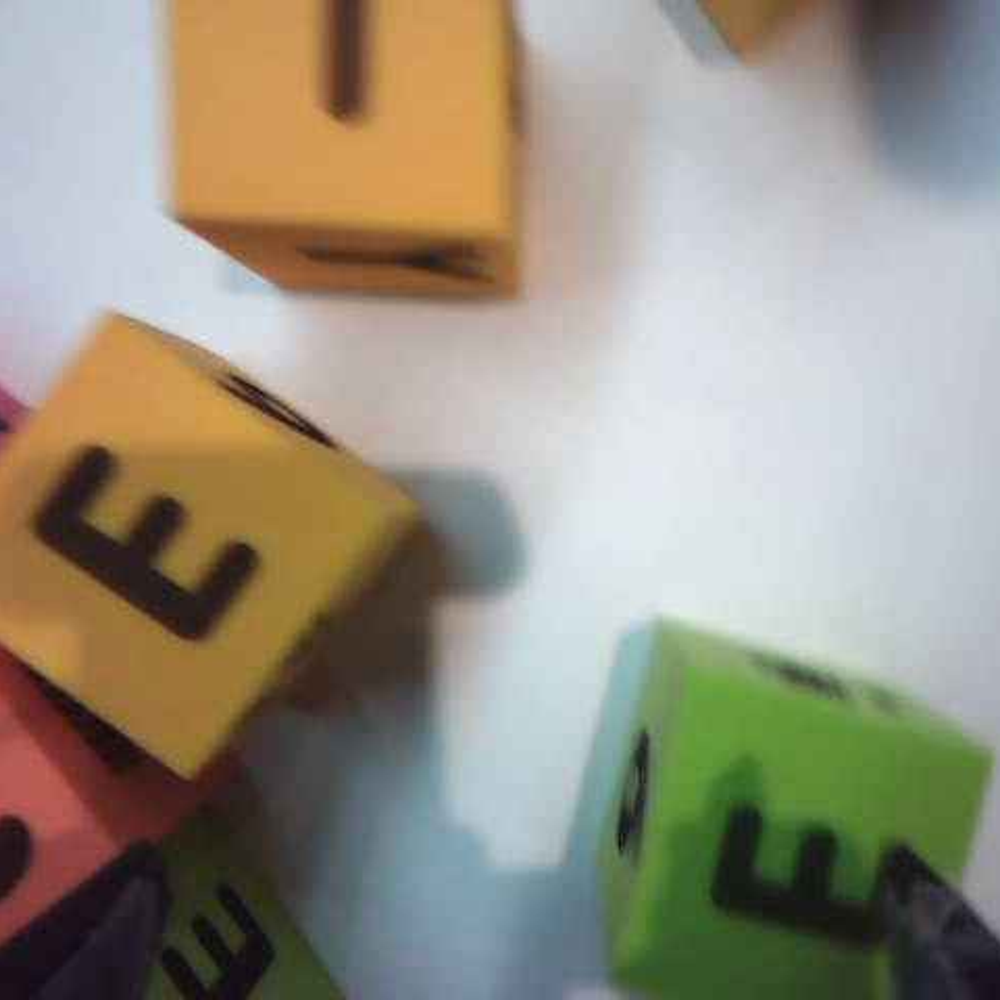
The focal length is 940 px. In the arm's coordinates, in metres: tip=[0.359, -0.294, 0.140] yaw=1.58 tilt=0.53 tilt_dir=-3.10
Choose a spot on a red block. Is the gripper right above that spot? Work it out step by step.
Red block: pixel (42, 792)
Where the gripper would land: (576, 696)
Error right in the image ≈ -0.076 m
Error up in the image ≈ -0.006 m
Image right, in the arm's axes = (cos(yaw), sin(yaw)) = (cos(1.58), sin(1.58)) = (-0.009, 1.000)
Image up, in the arm's axes = (-sin(yaw), cos(yaw)) = (-1.000, -0.009)
Move = error right · image right + error up · image up = -0.076 · (-0.009, 1.000) + (-0.006) · (-1.000, -0.009) = (0.007, -0.076) m
Goal = tip + move = (0.359, -0.294) + (0.007, -0.076) = (0.366, -0.370) m
Distance to move = √(0.007² + (-0.076)²) = 0.076 m
Lined up (within 0.02 m)? 0.076 ≥ 0.02, so no
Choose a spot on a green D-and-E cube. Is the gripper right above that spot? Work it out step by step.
Green D-and-E cube: pixel (773, 780)
Where the gripper would land: (576, 696)
Error right in the image ≈ 0.034 m
Error up in the image ≈ -0.003 m
Image right, in the arm's axes = (cos(yaw), sin(yaw)) = (cos(1.58), sin(1.58)) = (-0.009, 1.000)
Image up, in the arm's axes = (-sin(yaw), cos(yaw)) = (-1.000, -0.009)
Move = error right · image right + error up · image up = 0.034 · (-0.009, 1.000) + (-0.003) · (-1.000, -0.009) = (0.003, 0.034) m
Goal = tip + move = (0.359, -0.294) + (0.003, 0.034) = (0.362, -0.260) m
Distance to move = √(0.003² + 0.034²) = 0.034 m
Lined up (within 0.02 m)? 0.034 ≥ 0.02, so no
